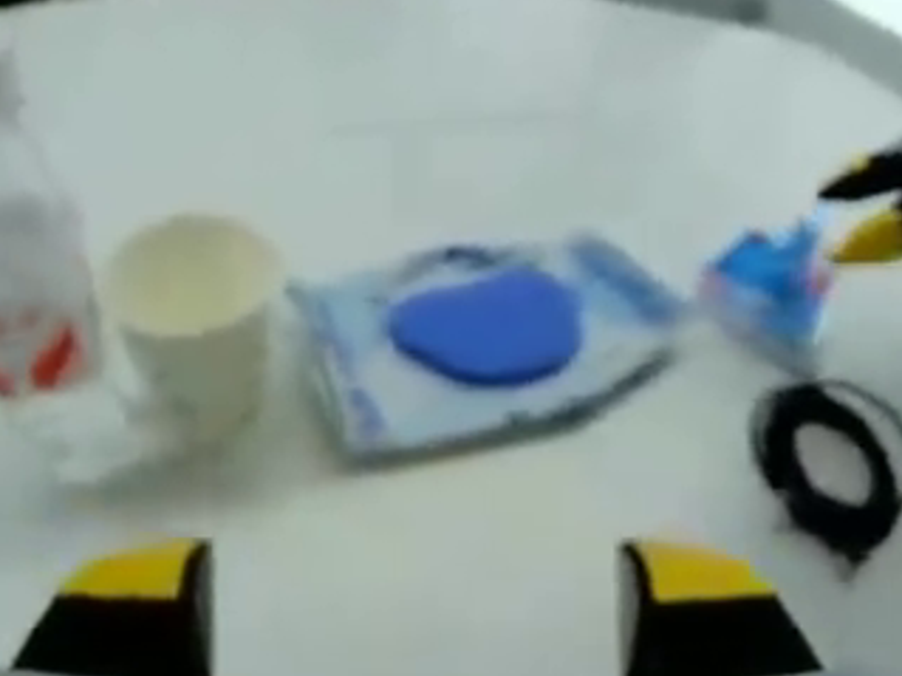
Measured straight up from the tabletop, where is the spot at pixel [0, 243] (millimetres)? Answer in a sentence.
It's 123 millimetres up.
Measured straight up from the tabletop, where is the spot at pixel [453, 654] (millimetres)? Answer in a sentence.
It's 0 millimetres up.
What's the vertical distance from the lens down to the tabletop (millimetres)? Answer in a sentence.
The camera is at 219 millimetres.
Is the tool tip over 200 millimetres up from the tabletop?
No.
